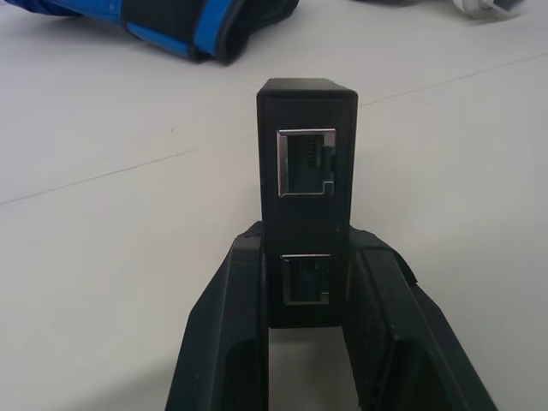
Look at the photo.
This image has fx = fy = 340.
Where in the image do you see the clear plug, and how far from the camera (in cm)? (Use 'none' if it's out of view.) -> none
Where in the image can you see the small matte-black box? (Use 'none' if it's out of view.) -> (306, 170)
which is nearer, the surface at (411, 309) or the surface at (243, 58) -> the surface at (411, 309)
